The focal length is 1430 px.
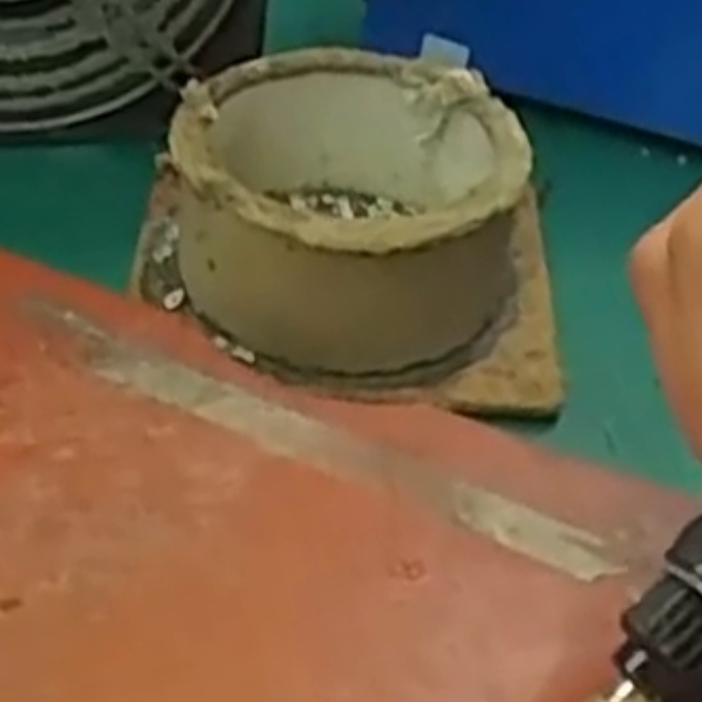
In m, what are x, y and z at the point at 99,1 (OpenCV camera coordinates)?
(-0.070, -0.097, 0.390)

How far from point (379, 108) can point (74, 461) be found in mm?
162

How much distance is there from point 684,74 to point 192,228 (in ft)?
0.680

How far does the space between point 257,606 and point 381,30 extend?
26.1 cm

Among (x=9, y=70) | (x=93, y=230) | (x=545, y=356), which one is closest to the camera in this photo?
(x=545, y=356)

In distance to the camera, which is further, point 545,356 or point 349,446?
point 545,356

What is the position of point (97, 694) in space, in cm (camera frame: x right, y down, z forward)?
(-4.1, 5.5, 23.1)

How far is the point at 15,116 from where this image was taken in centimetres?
41.2

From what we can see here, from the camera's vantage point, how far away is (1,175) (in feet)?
1.401

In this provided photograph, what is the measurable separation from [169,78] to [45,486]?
0.589ft

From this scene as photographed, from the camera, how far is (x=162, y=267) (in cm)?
37.8

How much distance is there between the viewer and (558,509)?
0.906ft

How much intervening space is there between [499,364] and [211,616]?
13.4 cm

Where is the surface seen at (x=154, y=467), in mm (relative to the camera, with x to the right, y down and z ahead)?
(-38, 22, 272)

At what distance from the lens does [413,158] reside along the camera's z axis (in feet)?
1.301

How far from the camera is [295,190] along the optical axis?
0.407 metres

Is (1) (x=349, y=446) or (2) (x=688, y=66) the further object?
(2) (x=688, y=66)

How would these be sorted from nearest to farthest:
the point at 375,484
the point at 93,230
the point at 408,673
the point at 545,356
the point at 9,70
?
the point at 408,673 → the point at 375,484 → the point at 545,356 → the point at 9,70 → the point at 93,230

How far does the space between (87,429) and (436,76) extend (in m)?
0.152

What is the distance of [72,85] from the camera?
40.8cm

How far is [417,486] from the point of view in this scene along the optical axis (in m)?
0.277

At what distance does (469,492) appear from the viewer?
277 millimetres

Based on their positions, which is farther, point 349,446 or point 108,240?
point 108,240
